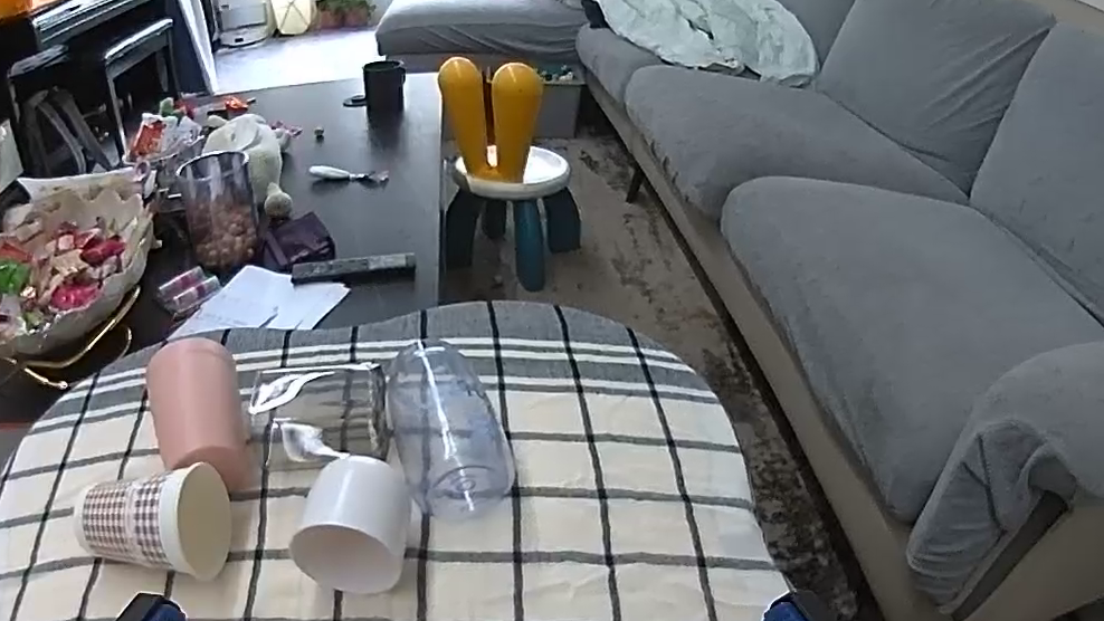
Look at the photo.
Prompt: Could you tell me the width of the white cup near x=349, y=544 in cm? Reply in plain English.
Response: Measured across, the white cup near x=349, y=544 comes to 6.2 centimetres.

